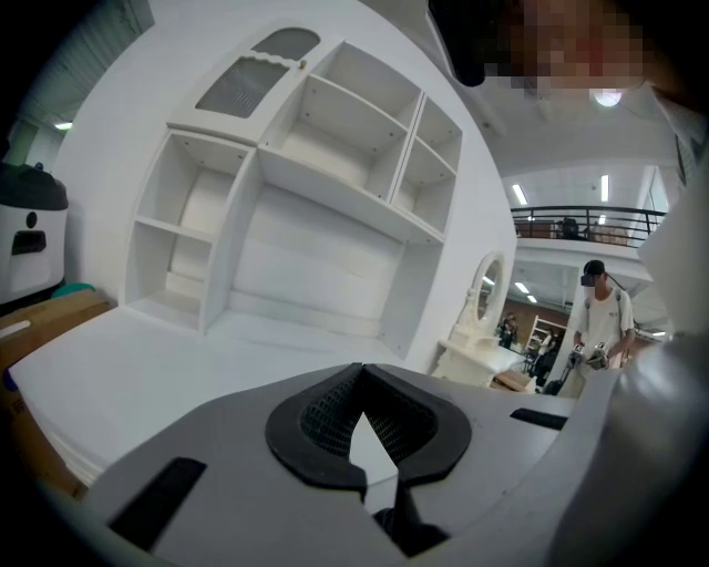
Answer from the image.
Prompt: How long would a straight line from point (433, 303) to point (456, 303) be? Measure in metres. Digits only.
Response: 0.293

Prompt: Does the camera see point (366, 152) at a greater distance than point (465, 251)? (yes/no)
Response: No

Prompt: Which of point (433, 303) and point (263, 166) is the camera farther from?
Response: point (433, 303)

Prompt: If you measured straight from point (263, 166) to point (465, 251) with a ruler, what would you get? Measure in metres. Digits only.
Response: 1.274

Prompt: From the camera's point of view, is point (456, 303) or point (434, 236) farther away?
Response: point (456, 303)

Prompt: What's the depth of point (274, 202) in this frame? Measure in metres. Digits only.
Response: 0.557

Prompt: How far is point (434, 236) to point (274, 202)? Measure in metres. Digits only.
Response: 0.624

